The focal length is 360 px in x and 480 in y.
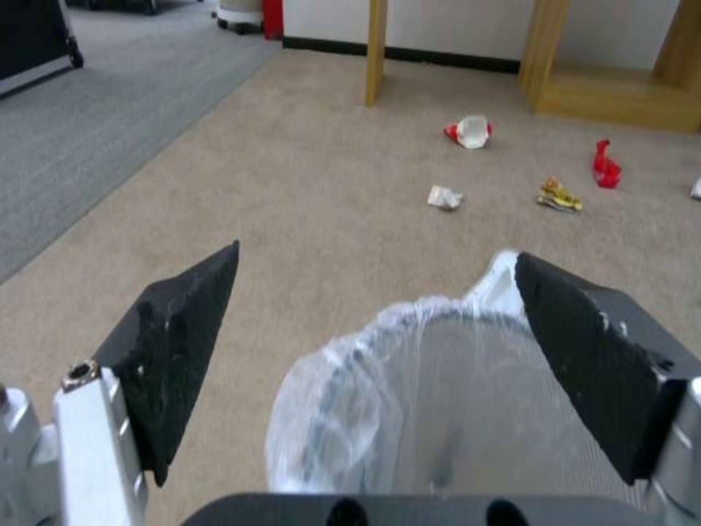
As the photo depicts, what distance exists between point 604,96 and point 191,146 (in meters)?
1.432

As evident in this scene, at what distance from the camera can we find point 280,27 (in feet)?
6.444

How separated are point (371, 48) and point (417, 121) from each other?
10.01 inches

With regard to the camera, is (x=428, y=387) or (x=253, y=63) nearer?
(x=428, y=387)

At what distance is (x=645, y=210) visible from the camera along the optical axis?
0.905m

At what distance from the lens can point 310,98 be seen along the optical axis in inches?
54.11

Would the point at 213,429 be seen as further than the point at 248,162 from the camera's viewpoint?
No

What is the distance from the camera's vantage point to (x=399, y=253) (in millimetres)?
759

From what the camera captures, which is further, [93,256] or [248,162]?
[248,162]

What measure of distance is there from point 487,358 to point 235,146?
97.7 centimetres

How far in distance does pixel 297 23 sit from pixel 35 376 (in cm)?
169.3

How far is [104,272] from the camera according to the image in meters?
0.687

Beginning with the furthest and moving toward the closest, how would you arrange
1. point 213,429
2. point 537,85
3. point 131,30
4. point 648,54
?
point 131,30
point 648,54
point 537,85
point 213,429

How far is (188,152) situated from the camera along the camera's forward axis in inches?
41.03

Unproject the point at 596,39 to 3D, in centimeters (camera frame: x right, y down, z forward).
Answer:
(110.4, -77.5, 162.3)

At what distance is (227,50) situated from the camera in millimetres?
1846

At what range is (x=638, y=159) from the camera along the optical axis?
110.4 centimetres

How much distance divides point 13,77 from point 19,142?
1.433 feet

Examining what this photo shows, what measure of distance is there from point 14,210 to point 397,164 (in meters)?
0.952

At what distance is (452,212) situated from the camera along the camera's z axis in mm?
871

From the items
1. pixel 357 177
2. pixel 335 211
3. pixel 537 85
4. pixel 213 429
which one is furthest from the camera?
pixel 537 85

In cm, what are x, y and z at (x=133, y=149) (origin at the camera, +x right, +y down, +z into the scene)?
(-65.6, -26.0, 104.7)

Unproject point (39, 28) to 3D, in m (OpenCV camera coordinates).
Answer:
(-1.233, -0.694, 1.373)
